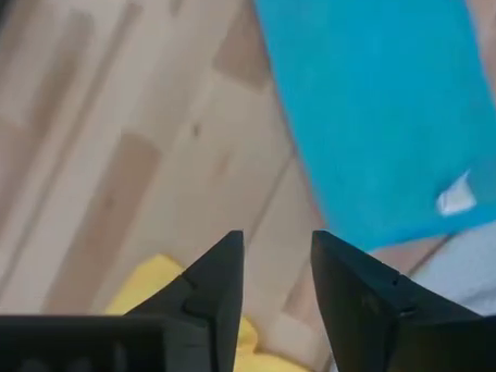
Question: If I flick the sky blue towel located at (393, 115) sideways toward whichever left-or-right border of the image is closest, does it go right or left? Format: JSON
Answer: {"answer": "right"}

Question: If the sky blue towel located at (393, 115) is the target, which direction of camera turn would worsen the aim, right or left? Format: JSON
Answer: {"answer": "left"}

